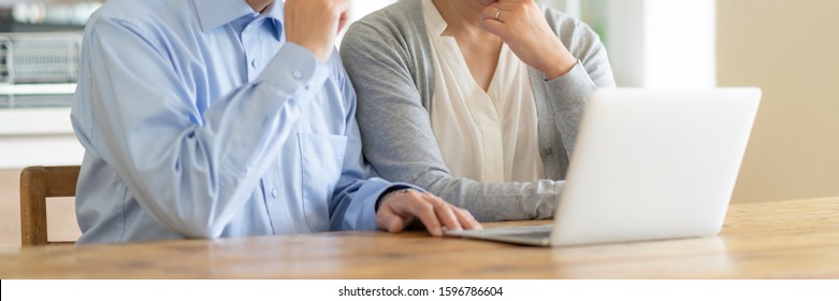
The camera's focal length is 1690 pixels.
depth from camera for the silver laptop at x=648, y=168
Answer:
Maybe 191 centimeters.
